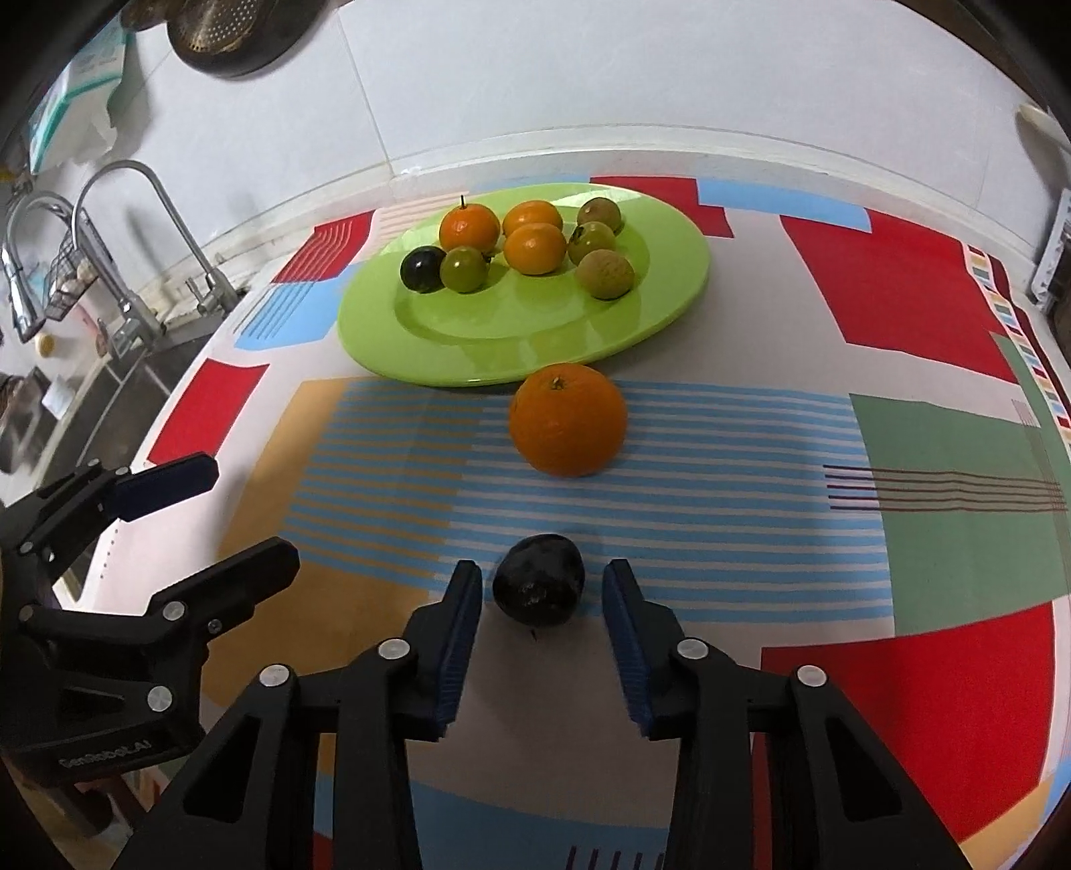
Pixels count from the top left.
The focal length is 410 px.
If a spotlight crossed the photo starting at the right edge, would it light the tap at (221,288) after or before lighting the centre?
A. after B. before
A
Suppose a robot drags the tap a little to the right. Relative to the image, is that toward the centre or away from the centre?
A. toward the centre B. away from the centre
A
